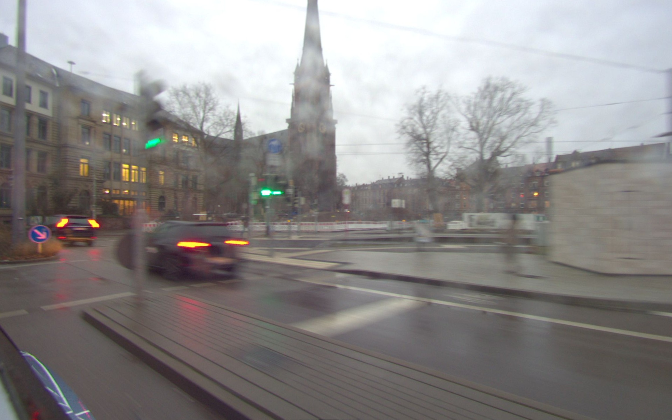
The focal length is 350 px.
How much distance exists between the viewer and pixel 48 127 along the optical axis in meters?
48.6

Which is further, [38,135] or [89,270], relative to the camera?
[38,135]

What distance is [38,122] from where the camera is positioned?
46.9 m

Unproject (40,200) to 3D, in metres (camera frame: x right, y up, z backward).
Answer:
(-36.27, 0.98, -43.62)

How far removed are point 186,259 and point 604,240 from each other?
33.6 feet

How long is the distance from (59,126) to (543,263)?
201 ft

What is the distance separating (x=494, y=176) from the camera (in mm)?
46288

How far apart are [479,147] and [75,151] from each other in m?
58.1

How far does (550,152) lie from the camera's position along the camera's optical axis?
82.4 feet

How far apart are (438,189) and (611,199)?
4564 centimetres

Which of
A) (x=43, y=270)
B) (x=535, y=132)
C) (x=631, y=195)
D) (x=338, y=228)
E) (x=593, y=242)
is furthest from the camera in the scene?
(x=535, y=132)

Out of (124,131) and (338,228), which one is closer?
(338,228)

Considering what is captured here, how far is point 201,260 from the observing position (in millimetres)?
7207

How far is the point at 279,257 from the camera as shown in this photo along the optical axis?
14.0 meters

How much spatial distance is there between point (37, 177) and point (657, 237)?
60660mm

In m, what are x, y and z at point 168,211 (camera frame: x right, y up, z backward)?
(-31.05, -0.49, -66.61)

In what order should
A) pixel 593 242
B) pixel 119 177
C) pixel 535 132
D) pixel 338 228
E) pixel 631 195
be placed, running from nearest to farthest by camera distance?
pixel 631 195, pixel 593 242, pixel 338 228, pixel 535 132, pixel 119 177

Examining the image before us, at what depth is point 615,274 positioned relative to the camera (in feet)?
28.6

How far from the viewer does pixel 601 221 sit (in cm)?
894

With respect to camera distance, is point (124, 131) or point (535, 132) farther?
point (124, 131)

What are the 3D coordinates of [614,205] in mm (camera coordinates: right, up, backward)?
(7086, 83, -8717)

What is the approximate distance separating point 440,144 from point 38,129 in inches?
2155

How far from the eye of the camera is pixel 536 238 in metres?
22.7
